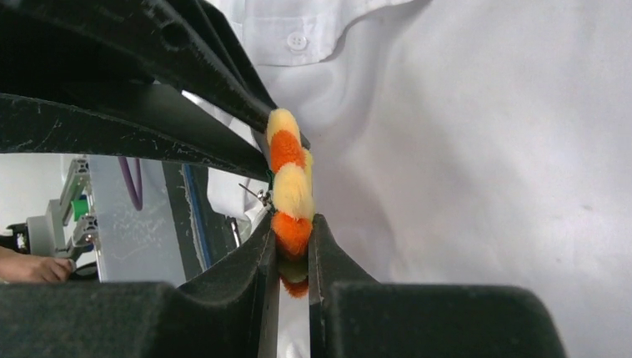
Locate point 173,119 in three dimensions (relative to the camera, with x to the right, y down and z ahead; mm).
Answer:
(-54, -23, 137)

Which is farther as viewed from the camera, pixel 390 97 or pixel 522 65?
pixel 390 97

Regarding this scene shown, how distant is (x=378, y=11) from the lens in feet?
0.553

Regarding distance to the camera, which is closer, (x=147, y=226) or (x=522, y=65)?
(x=522, y=65)

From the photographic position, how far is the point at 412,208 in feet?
0.578

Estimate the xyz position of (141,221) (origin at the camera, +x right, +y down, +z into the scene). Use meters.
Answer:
(-0.237, 0.057, 0.485)

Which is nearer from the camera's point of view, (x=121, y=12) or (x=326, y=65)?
(x=121, y=12)

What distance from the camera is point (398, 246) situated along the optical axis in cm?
18.3

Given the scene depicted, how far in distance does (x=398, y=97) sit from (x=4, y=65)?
151 millimetres

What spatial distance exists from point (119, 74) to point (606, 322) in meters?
0.188

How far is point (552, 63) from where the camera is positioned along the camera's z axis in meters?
0.130

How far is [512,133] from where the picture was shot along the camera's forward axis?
0.464ft

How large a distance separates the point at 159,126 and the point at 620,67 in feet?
0.510

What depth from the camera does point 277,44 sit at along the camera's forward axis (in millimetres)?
208

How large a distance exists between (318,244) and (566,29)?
0.115m

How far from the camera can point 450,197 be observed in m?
0.162

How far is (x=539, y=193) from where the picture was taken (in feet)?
0.446

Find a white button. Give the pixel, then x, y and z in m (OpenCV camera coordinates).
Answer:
(295, 41), at (-0.012, -0.080, 0.210)
